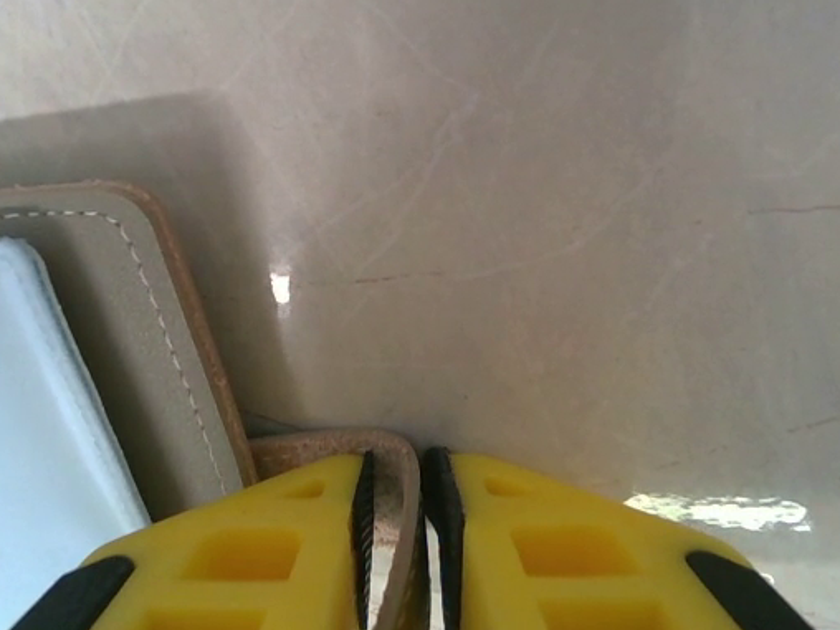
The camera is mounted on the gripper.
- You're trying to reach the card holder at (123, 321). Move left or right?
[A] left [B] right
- [A]
